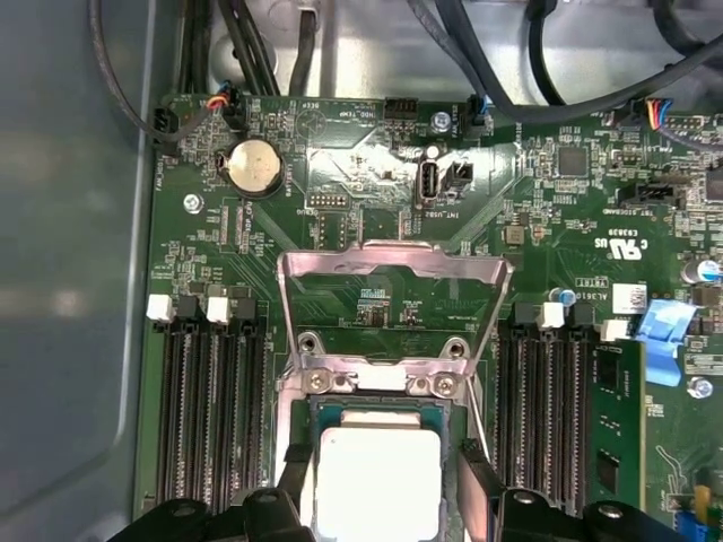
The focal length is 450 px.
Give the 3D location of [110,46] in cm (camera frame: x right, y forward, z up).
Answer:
(-8.2, 14.6, 7.5)

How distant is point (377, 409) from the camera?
16.1cm

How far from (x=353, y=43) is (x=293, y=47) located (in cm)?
2.6

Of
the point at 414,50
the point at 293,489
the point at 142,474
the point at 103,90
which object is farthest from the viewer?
the point at 414,50

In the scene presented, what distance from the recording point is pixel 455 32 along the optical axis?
0.13 m

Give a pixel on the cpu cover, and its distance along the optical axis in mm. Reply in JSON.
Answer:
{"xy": [395, 258], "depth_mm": 171}

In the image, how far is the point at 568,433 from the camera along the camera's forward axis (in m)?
0.16

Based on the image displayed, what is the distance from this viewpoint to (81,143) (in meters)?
0.13

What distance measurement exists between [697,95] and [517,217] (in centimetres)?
10.0

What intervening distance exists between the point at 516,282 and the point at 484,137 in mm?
58

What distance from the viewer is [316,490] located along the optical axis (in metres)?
0.15

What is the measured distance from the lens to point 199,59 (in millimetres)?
190

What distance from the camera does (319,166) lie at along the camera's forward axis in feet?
0.57

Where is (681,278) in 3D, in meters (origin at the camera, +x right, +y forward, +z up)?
(0.124, 0.171, -0.001)

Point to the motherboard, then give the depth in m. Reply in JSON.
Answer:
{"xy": [542, 216], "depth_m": 0.172}

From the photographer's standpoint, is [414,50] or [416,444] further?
[414,50]

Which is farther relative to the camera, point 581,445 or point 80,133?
point 581,445

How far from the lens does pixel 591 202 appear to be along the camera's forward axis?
0.17 metres

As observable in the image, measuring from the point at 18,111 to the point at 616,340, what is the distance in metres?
0.18
